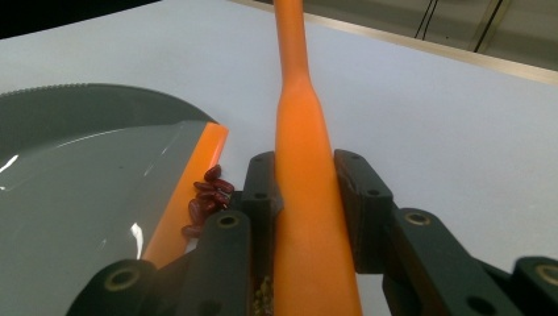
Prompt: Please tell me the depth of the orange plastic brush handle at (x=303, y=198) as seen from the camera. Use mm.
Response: Approx. 84 millimeters.

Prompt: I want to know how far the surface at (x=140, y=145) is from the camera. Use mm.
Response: Approx. 210 millimeters.

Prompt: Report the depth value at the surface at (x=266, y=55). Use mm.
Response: Approx. 330 millimeters.

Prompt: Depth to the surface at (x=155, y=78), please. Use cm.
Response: Approx. 28.6 centimeters.

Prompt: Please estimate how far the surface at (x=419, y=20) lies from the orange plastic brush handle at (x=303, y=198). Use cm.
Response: Approx. 143.0 centimeters.

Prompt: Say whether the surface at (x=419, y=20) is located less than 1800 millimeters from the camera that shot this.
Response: Yes.

